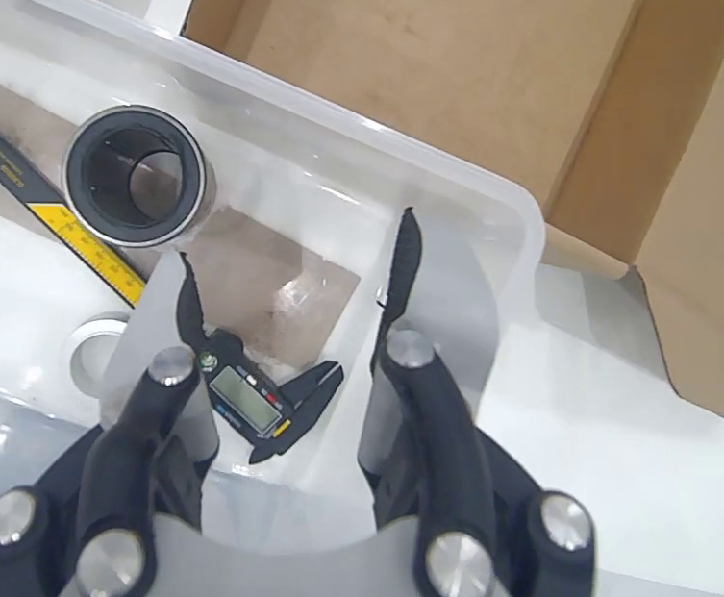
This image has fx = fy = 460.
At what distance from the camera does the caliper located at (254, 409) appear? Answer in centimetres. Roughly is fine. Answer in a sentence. The range from the camera to the caliper located at (254, 409) is 24 centimetres.
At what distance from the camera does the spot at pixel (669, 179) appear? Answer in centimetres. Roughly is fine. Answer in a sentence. The range from the camera to the spot at pixel (669, 179) is 22 centimetres.
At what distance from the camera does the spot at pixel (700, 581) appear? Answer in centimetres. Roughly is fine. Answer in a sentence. The range from the camera to the spot at pixel (700, 581) is 37 centimetres.
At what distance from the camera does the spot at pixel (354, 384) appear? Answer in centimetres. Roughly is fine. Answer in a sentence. The range from the camera to the spot at pixel (354, 384) is 27 centimetres.
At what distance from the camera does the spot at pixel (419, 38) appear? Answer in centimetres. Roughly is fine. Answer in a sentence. The range from the camera to the spot at pixel (419, 38) is 24 centimetres.
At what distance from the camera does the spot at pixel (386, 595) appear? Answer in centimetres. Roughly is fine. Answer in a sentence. The range from the camera to the spot at pixel (386, 595) is 6 centimetres.
